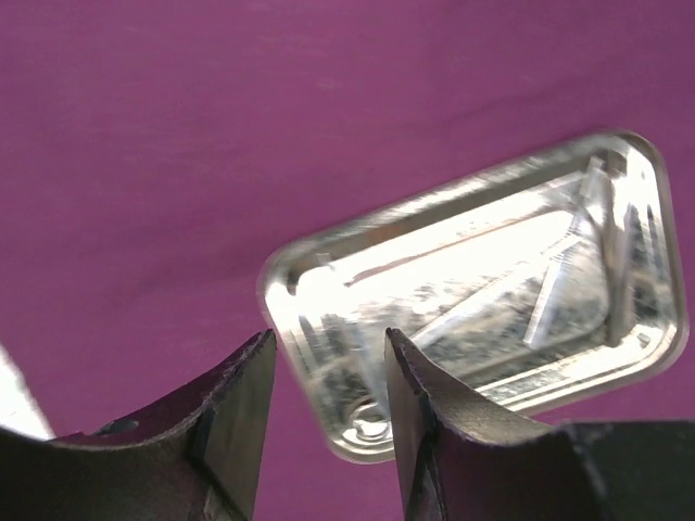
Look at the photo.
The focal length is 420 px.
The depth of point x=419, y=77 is 23 centimeters.
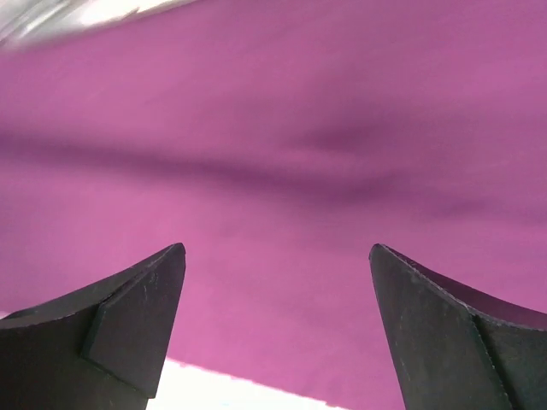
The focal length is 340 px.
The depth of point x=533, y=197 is 18 centimeters.
